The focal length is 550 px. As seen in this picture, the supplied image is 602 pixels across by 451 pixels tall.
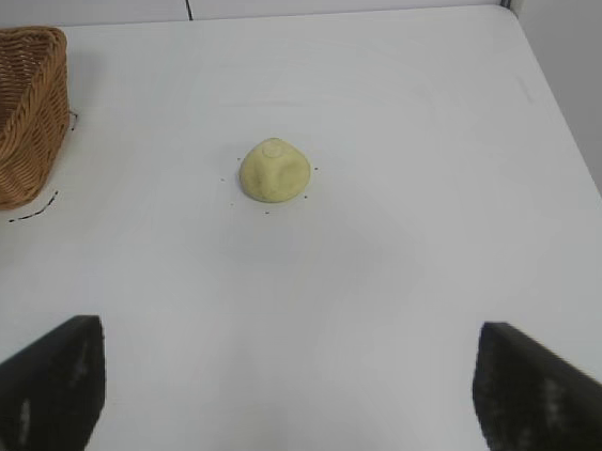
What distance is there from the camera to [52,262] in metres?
0.441

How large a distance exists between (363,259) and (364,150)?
135 millimetres

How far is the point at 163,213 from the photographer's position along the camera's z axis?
475 millimetres

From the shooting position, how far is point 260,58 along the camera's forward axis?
0.646m

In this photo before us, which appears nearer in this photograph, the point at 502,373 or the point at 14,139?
the point at 502,373

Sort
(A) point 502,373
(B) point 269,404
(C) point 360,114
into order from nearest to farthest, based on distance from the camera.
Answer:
(A) point 502,373 → (B) point 269,404 → (C) point 360,114

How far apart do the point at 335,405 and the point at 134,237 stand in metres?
0.218

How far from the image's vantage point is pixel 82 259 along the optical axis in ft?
1.450

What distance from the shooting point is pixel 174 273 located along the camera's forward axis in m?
0.431

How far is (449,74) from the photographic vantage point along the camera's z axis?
611 millimetres

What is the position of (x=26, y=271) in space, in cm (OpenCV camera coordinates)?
(-21.8, 3.7, 43.5)

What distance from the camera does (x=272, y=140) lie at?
0.480 m

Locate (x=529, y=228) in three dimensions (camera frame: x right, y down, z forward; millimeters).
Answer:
(187, 2, 455)

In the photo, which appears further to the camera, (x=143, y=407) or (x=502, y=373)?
(x=143, y=407)

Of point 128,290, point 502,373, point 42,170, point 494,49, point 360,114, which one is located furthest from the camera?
point 494,49

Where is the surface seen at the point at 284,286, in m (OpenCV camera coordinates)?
(-0.012, 0.047, 0.419)

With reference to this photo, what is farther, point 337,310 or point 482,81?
point 482,81

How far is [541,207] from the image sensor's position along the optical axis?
0.469 m

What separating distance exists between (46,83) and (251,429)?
1.118 ft

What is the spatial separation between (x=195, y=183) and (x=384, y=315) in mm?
213

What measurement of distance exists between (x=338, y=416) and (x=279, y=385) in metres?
0.043

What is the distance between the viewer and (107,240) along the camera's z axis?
455mm

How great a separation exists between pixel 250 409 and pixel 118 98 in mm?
388
